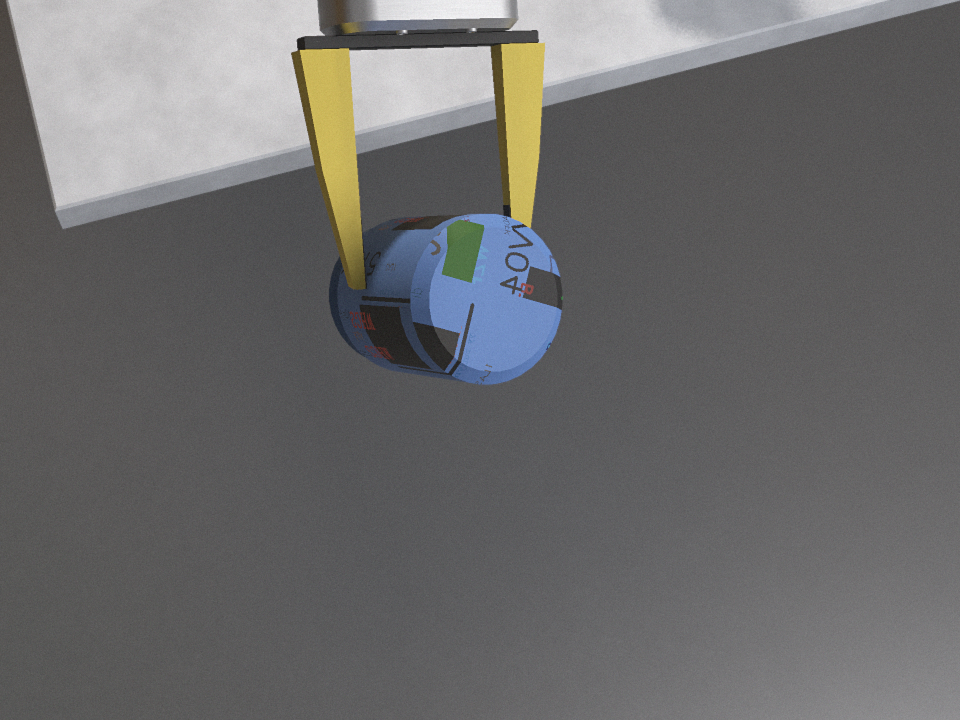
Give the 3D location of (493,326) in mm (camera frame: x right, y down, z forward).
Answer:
(6, -14, 724)

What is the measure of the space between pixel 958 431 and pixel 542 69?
4.724ft

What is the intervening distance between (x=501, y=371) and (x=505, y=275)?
0.041 m

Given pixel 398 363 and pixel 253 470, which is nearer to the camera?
pixel 398 363

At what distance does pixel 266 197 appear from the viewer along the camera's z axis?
2.209 metres

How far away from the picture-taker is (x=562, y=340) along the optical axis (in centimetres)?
213.1

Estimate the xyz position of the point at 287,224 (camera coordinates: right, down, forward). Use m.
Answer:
(-0.251, -0.177, 2.193)

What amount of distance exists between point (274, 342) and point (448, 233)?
1430 mm

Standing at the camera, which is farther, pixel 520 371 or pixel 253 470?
pixel 253 470

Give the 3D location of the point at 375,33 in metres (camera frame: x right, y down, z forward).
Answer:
(-0.046, -0.144, 0.742)

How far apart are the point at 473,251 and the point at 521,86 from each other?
0.339 ft

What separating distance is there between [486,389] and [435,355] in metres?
1.386

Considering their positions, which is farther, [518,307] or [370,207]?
[370,207]

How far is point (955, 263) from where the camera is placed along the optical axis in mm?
2184

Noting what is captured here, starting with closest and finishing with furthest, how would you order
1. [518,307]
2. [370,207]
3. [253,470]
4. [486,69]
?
[518,307] < [486,69] < [253,470] < [370,207]

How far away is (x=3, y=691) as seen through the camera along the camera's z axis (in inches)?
76.36

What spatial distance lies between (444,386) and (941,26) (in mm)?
877

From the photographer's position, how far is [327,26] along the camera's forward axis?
29.14 inches

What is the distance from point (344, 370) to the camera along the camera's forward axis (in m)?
2.110

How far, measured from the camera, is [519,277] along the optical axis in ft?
2.389

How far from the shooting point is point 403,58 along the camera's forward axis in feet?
4.050

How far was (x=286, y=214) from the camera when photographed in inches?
86.59

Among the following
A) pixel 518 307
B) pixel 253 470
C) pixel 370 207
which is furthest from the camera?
pixel 370 207
